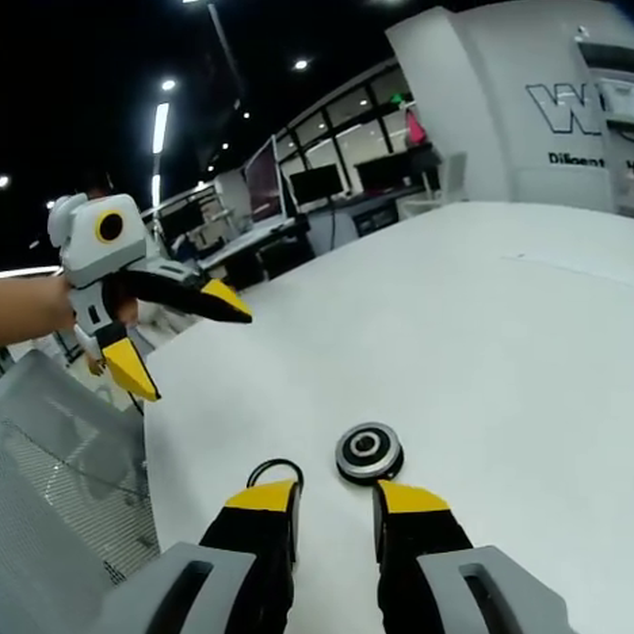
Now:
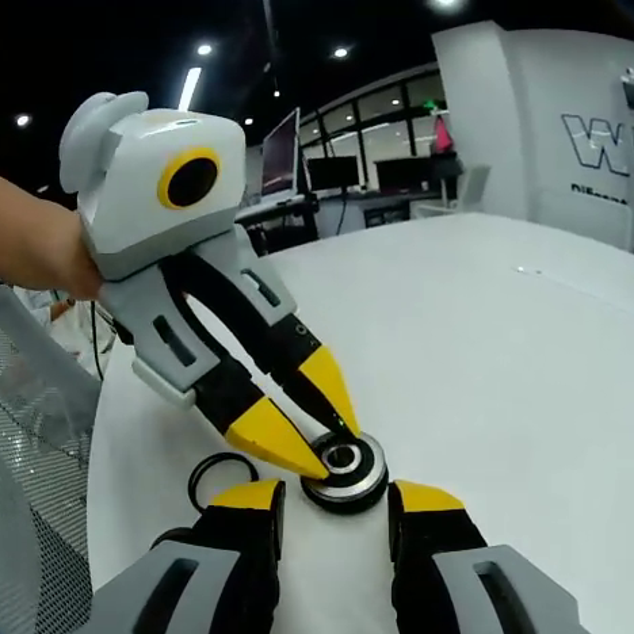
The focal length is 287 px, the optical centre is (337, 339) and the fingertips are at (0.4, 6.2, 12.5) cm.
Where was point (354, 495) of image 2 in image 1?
[377, 470]
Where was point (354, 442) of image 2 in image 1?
[373, 431]
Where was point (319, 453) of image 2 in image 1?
[348, 442]
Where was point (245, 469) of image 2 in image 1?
[291, 469]
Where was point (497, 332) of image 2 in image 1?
[489, 320]
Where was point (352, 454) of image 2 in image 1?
[373, 440]
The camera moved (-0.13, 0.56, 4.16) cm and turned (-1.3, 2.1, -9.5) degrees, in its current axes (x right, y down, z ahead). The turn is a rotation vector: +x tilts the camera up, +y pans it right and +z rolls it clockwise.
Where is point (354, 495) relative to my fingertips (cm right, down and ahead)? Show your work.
Match in image 1: (377, 470)
Lens distortion: too large to triangulate
Depth ≈ 11.6 cm
Right of the camera ≈ 0.8 cm
Down from the camera ≈ 7.0 cm
From the fingertips = (right, down, depth) − fingertips = (0.8, 7.0, 11.6) − (0.4, 6.2, 12.5) = (0.4, 0.8, -0.9) cm
Between the fingers? yes
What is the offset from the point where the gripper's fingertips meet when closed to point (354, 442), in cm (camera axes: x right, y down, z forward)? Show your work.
Match in image 1: (373, 431)
Lens distortion: too large to triangulate
Depth ≈ 13.8 cm
Right of the camera ≈ 0.9 cm
Down from the camera ≈ 5.2 cm
From the fingertips = (right, down, depth) − fingertips = (0.9, 5.2, 13.8) − (0.4, 6.2, 12.5) = (0.5, -1.0, 1.3) cm
Between the fingers? maybe
